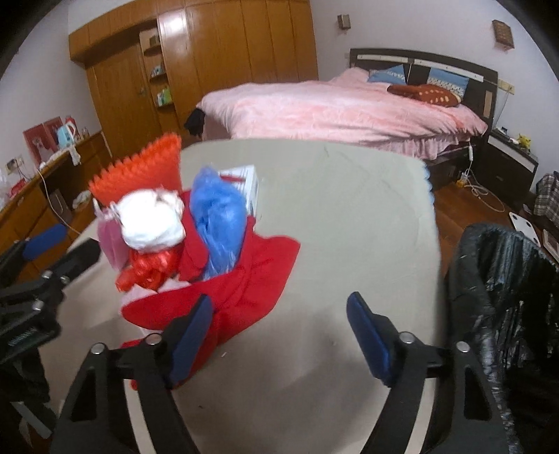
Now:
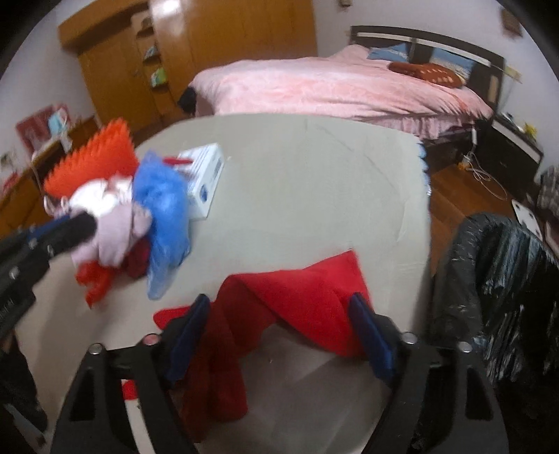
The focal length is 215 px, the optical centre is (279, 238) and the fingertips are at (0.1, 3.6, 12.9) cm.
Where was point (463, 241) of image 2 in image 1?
[468, 245]
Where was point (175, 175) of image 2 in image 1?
[235, 190]
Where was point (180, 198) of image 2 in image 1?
[241, 211]
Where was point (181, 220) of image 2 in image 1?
[241, 230]
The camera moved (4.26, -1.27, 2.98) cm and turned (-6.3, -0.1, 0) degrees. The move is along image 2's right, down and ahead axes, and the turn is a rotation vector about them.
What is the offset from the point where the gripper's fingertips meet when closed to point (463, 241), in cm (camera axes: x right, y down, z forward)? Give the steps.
In image 1: (468, 245)
Lens distortion: too large to triangulate
Depth by eye ≈ 11.8 cm
Right of the camera ≈ 13.9 cm
Down from the camera ≈ 0.3 cm
Offset = (right, down, depth) - fingertips = (13.9, 0.3, 11.8) - (0.1, 3.6, 12.9) = (13.8, -3.3, -1.1) cm
Would the fingertips close on that exact spot? no
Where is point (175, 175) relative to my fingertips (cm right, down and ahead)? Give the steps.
In image 1: (235, 190)
Lens distortion: too large to triangulate
Depth by eye ≈ 14.6 cm
Right of the camera ≈ -8.0 cm
Down from the camera ≈ -4.8 cm
Offset = (right, down, depth) - fingertips = (-8.0, -4.8, 14.6) - (0.1, 3.6, 12.9) = (-8.1, -8.4, 1.7) cm
Would the fingertips close on that exact spot? no
